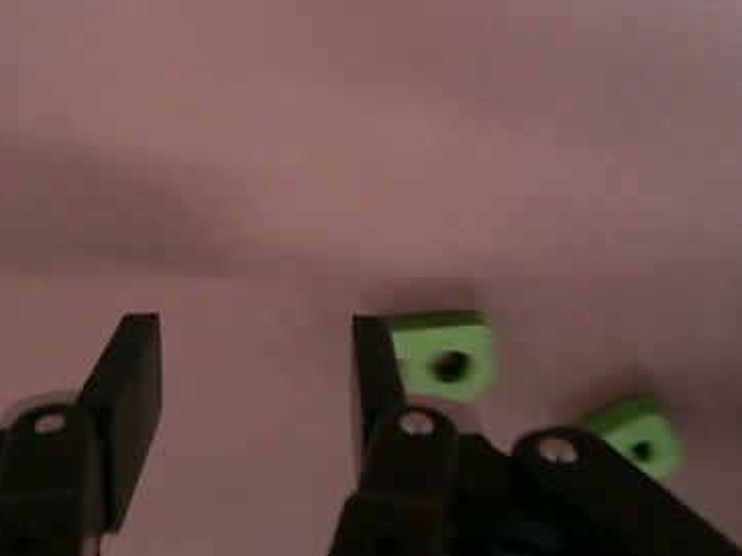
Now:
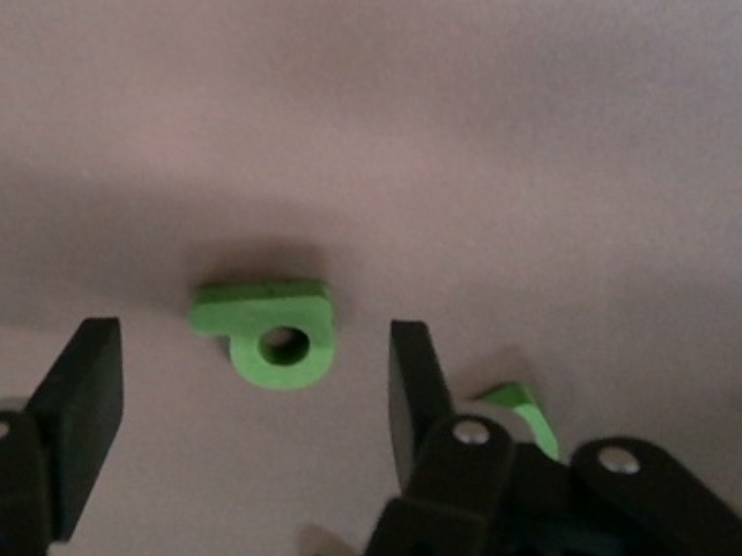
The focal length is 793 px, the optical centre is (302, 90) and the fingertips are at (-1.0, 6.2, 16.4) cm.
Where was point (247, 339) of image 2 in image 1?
[417, 361]
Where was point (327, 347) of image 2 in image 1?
[484, 367]
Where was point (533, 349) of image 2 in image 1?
[654, 367]
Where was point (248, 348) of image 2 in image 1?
[417, 369]
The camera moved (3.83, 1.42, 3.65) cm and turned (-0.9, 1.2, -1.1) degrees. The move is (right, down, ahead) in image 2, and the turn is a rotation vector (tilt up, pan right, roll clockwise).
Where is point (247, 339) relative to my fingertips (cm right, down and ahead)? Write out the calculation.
Match in image 1: (417, 361)
Lens distortion: small
With the camera's turn undone = (417, 361) rotated by (0.9, -1.2, 1.1) degrees = (394, 348)
Parallax in x = 394 − 247 = 147 px
Pixels from centre = 394 − 302 = 92 px
Depth = (focal length × move right − pixels from centre × move ahead) / parallax = (793 × 3.83 − 92 × 3.65) / 147 = (3037.19 − 335.8) / 147 = 2701.39 / 147 = 18.4 cm
Right of the camera = (x − centre x) × depth / focal length = (247 − 302) × 18.4 / 793 = -1.3 cm
Down from the camera = (y − centre y) × depth / focal length = (339 − 90) × 18.4 / 793 = 5.8 cm
From the fingertips = (right, down, depth) − fingertips = (-1.3, 5.8, 18.4) − (-1.0, 6.2, 16.4) = (-0.3, -0.4, 2.0) cm
Between the fingers? no
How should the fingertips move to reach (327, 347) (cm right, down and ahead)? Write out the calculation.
Match in image 1: (484, 367)
Lens distortion: small
With the camera's turn undone = (484, 367) rotated by (0.9, -1.2, 1.1) degrees = (461, 355)
Parallax in x = 461 − 327 = 134 px
Pixels from centre = 461 − 302 = 159 px
Depth = (focal length × move right − pixels from centre × move ahead) / parallax = (793 × 3.83 − 159 × 3.65) / 134 = (3037.19 − 580.35) / 134 = 2456.84 / 134 = 18.3 cm
Right of the camera = (x − centre x) × depth / focal length = (327 − 302) × 18.3 / 793 = 0.6 cm
Down from the camera = (y − centre y) × depth / focal length = (347 − 90) × 18.3 / 793 = 5.9 cm
From the fingertips = (right, down, depth) − fingertips = (0.6, 5.9, 18.3) − (-1.0, 6.2, 16.4) = (1.6, -0.3, 1.9) cm
Between the fingers? no
